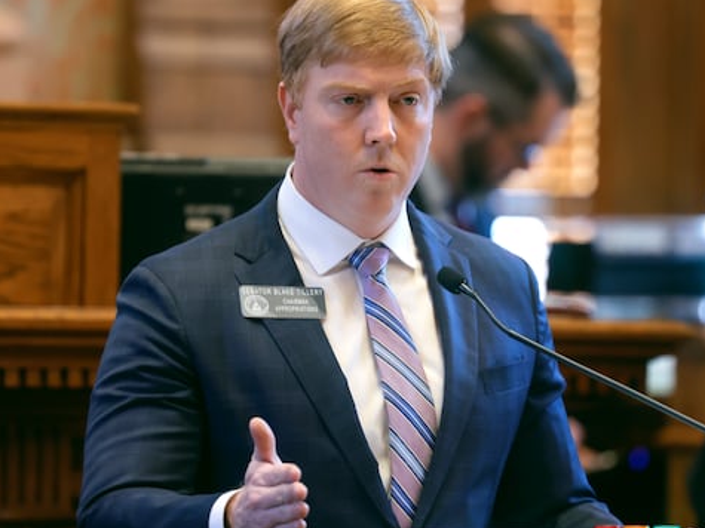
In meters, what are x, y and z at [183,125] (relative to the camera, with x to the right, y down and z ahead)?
(-0.67, -0.55, 13.61)

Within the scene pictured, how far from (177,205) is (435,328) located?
248 cm

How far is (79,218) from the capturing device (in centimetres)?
777

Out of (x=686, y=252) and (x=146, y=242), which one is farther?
(x=686, y=252)

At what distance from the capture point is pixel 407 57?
198 inches

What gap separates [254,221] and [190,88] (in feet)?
27.6

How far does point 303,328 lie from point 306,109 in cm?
34

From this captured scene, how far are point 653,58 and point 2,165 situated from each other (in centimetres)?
885

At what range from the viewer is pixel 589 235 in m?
16.4

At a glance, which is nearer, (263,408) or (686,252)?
(263,408)

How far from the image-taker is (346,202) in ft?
16.9

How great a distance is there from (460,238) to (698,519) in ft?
8.08

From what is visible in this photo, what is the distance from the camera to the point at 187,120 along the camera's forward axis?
13.6 m

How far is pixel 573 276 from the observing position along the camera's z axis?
12543 millimetres

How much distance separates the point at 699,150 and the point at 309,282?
1127 centimetres

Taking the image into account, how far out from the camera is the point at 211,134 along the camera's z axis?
13.5 meters

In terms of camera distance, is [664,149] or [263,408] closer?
[263,408]

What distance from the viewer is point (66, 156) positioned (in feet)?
25.7

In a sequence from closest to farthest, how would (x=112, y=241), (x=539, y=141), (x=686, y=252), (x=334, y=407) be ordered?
(x=334, y=407) < (x=112, y=241) < (x=539, y=141) < (x=686, y=252)

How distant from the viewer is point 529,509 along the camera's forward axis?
5358mm

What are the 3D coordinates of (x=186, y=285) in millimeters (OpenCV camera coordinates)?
(-247, 32, 5080)

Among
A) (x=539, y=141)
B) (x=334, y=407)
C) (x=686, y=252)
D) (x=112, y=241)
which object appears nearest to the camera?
(x=334, y=407)

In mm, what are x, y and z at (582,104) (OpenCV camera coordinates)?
(1108, -768, 16462)
